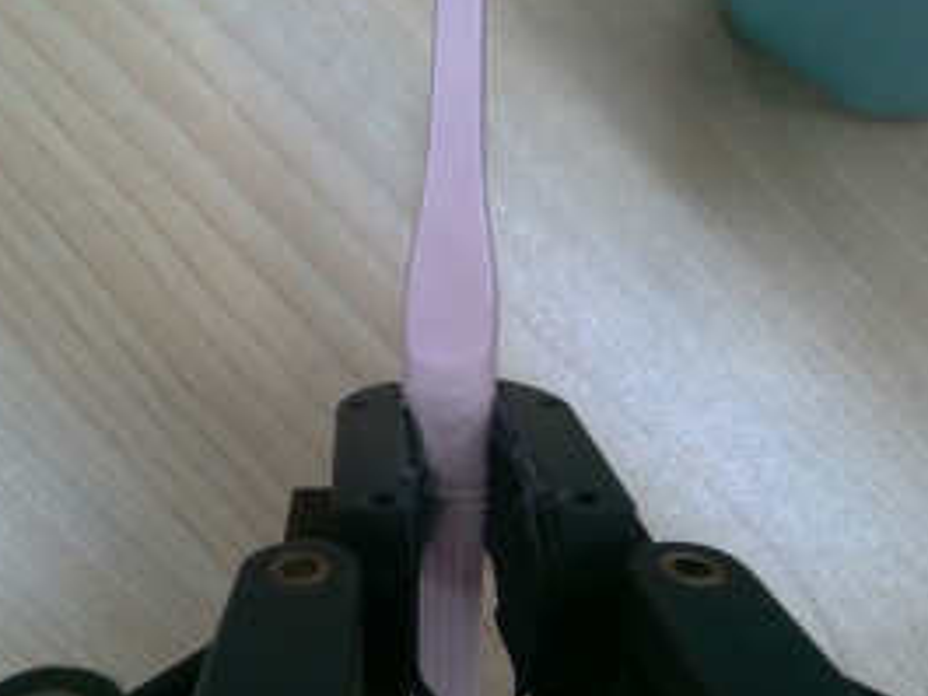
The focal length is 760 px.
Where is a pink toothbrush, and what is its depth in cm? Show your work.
Location: (446, 246)
Opposite edges: (404, 401), (491, 402)
Apparent size = √((491 − 404)² + (402 − 401)²) = 87 px
Physical size ≈ 1.0 cm
Distance from the camera = focal length × physical size / apparent size = 760 × 1.0 / 87 = 8.7 cm
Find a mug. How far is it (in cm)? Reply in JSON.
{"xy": [919, 40], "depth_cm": 11.2}
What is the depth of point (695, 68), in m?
0.148
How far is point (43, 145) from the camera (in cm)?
15.9
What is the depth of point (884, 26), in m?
0.112
